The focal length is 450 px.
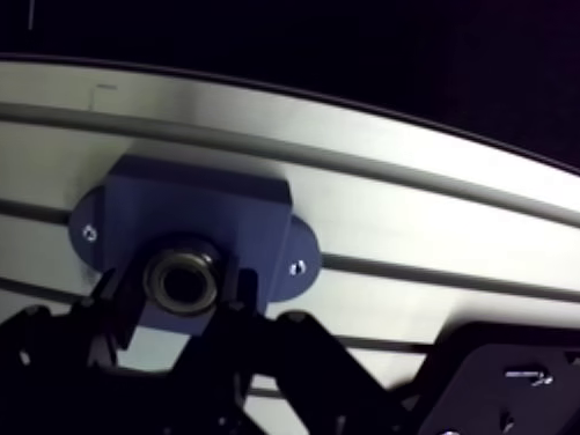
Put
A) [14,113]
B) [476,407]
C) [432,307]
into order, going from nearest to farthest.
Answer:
[14,113]
[432,307]
[476,407]

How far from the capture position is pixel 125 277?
0.495ft

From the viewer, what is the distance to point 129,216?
171mm

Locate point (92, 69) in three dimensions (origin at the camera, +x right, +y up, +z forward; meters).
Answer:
(-0.082, 0.063, 0.166)

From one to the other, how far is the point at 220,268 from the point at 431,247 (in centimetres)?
10.7

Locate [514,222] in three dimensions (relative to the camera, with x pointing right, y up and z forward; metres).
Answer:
(0.119, -0.002, 0.213)

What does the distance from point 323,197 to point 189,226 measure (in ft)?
0.204

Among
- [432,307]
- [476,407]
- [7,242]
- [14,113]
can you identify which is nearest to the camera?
[14,113]

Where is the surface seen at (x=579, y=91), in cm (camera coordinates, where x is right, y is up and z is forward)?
(14.9, 6.5, 18.5)

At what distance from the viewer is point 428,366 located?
253 millimetres

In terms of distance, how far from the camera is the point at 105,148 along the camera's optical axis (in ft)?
0.600

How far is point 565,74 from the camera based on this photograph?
18.1 centimetres

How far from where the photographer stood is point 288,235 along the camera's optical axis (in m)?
0.198

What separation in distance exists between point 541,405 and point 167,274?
0.302m

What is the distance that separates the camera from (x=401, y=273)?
8.96 inches

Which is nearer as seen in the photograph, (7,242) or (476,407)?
(7,242)

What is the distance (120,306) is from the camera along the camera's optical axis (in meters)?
0.141

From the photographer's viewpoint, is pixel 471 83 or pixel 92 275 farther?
pixel 92 275

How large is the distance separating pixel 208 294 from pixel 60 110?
0.107m

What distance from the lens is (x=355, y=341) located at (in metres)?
0.248

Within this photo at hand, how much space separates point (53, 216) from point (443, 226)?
0.194 m

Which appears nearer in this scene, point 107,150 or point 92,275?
point 107,150

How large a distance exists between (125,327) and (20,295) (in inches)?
4.59
